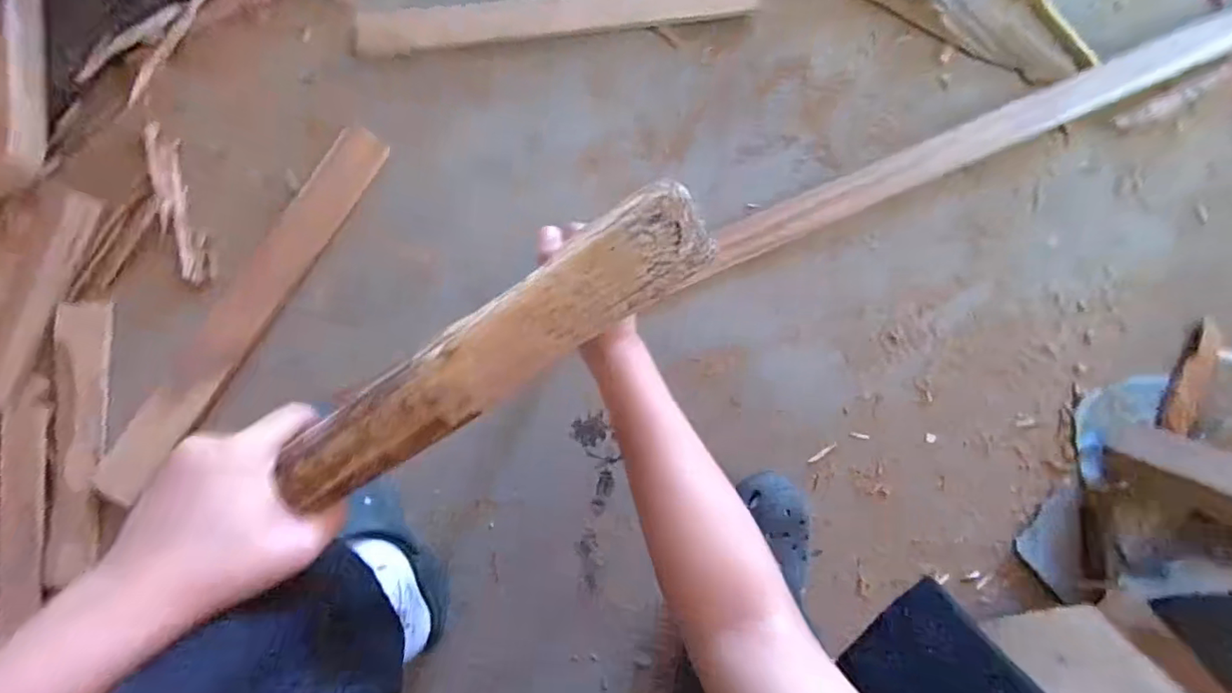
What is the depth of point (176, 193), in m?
0.529
